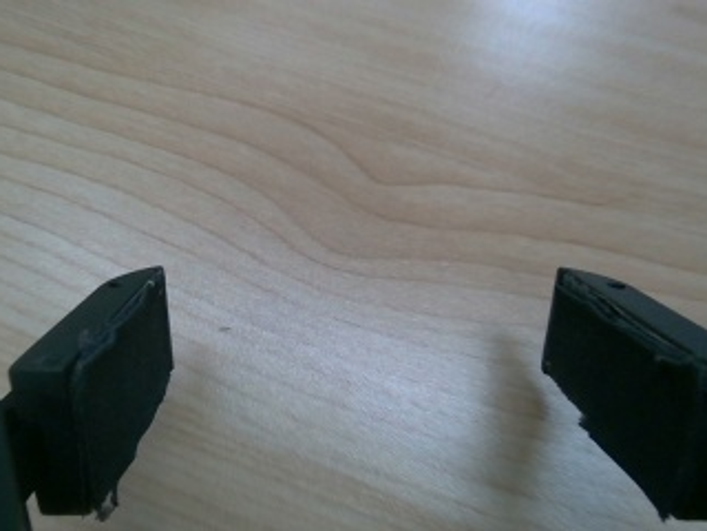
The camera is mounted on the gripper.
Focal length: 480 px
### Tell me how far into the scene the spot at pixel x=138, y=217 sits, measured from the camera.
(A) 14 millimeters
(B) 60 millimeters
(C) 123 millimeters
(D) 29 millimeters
C

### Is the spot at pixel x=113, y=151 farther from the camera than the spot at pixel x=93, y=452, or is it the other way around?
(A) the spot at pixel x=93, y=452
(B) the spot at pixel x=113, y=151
B

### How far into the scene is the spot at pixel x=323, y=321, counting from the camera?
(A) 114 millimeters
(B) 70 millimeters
A

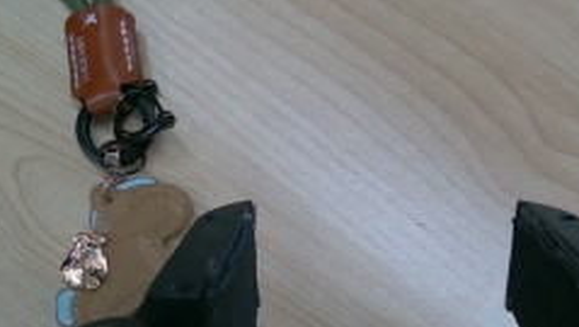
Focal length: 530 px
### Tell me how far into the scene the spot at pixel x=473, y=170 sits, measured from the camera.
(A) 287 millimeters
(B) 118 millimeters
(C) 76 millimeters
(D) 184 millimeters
D

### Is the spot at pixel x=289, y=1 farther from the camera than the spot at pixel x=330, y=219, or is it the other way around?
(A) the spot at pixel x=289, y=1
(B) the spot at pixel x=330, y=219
A

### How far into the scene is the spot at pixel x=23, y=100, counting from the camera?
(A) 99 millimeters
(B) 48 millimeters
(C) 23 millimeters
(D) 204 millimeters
D

